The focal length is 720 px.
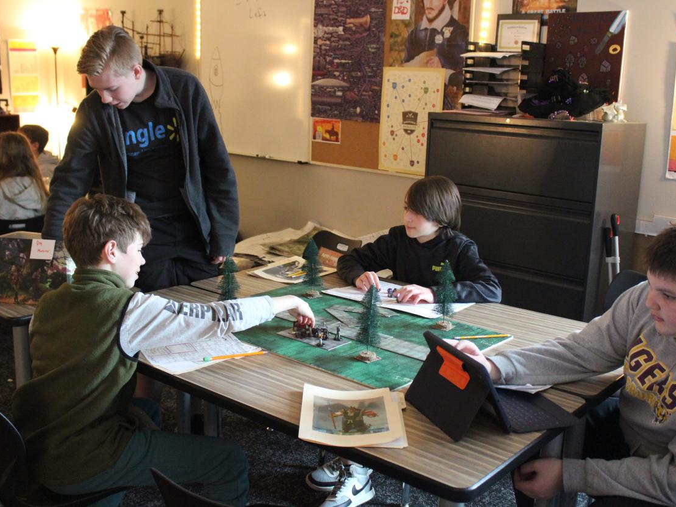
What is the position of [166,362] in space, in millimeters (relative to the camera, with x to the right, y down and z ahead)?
(-431, 274, 1805)

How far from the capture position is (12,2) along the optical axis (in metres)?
6.67

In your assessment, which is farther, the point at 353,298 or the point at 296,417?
the point at 353,298

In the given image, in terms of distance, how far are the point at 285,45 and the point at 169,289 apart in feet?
9.82

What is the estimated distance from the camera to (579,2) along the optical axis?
3.51 m

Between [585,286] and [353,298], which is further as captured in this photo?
[585,286]

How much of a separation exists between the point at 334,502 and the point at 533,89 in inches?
84.2

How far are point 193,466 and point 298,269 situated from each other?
1060 mm

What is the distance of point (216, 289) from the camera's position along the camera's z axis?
2455 millimetres

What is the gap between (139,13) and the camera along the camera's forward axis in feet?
19.8

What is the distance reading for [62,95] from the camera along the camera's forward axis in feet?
22.9

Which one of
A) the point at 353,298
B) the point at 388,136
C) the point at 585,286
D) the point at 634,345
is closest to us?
the point at 634,345

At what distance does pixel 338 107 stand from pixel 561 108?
1.84 metres

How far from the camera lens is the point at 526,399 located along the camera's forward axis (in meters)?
1.64

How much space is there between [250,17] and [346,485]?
3794mm

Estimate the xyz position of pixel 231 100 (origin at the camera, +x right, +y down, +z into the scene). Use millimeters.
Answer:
(-806, -1158, 5456)

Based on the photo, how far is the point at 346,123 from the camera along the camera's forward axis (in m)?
4.70

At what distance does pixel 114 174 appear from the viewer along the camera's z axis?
104 inches

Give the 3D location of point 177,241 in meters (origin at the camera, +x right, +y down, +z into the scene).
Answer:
(-0.60, -0.04, 2.71)

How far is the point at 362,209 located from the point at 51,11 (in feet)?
13.4

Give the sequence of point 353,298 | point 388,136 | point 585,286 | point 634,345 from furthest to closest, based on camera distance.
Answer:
point 388,136 > point 585,286 > point 353,298 > point 634,345

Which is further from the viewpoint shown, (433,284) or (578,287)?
(578,287)

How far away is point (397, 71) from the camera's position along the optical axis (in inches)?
171
